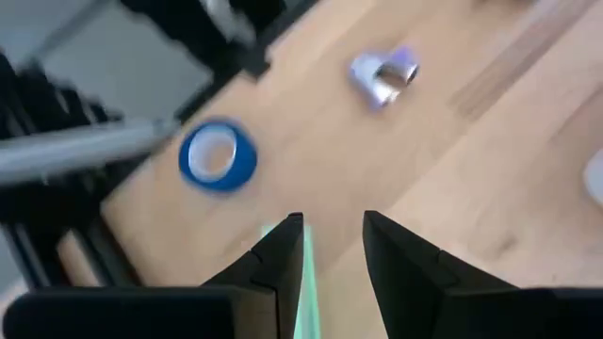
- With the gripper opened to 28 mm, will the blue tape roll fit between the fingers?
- no
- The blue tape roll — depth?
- 252 mm
